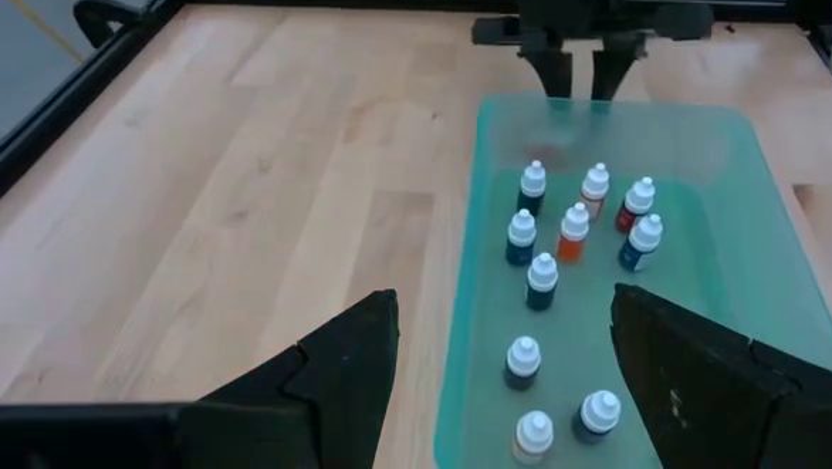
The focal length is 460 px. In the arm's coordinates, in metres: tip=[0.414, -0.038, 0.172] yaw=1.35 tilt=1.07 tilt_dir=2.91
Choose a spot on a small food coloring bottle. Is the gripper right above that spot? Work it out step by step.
Small food coloring bottle: at (639, 198)
Going straight down, the gripper lands: below the image
Offset right in the image ≈ 0.112 m
Offset up in the image ≈ 0.153 m
Image right, in the arm's axes = (cos(yaw), sin(yaw)) = (cos(1.35), sin(1.35)) = (0.219, 0.976)
Image up, in the arm's axes = (-sin(yaw), cos(yaw)) = (-0.976, 0.219)
Move = offset right * image right + offset up * image up = 0.112 * (0.219, 0.976) + 0.153 * (-0.976, 0.219) = (-0.125, 0.143) m
Target = tip + move = (0.414, -0.038) + (-0.125, 0.143) = (0.289, 0.105) m
Distance to move = sqrt((-0.125)^2 + 0.143^2) = 0.190 m
Lined up (within 0.02 m)? 0.190 >= 0.02, so no
